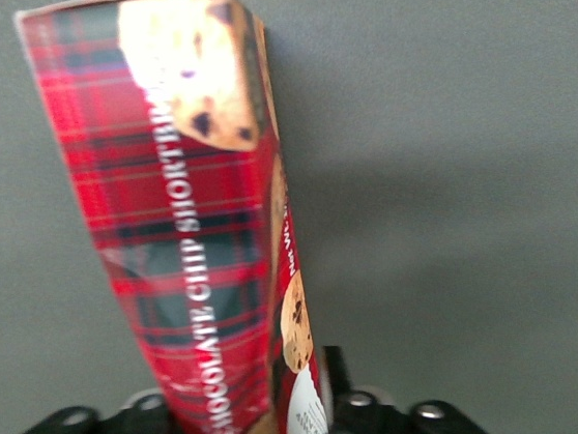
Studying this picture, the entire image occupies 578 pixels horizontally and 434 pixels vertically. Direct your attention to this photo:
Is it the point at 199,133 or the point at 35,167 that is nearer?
the point at 199,133

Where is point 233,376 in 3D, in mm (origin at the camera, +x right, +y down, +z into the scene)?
(-14, 39, 97)

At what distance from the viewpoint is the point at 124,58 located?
0.239 feet

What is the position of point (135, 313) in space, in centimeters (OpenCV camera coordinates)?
(-3.5, 2.2, 9.0)

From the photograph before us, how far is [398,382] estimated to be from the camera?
0.207 m

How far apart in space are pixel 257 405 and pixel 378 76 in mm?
127

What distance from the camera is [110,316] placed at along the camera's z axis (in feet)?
0.622

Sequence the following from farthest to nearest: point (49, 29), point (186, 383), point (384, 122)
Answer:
point (384, 122) → point (186, 383) → point (49, 29)

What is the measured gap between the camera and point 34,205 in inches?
6.75

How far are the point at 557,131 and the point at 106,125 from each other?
17.5 cm

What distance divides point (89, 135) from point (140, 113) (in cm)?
1.1

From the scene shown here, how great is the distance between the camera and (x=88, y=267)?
0.181m

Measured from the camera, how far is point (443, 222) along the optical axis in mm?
180

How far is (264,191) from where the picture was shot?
0.088 metres

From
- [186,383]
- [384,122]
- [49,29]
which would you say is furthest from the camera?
[384,122]

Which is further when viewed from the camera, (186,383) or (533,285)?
(533,285)

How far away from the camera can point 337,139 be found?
16.7cm

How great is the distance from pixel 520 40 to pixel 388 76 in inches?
2.06

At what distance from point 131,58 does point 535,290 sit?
0.659ft

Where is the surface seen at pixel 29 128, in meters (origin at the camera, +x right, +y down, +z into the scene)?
(-0.104, -0.035, 0.162)

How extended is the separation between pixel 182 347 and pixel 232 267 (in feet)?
0.078

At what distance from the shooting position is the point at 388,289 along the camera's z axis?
7.46 inches

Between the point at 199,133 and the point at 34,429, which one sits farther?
the point at 34,429
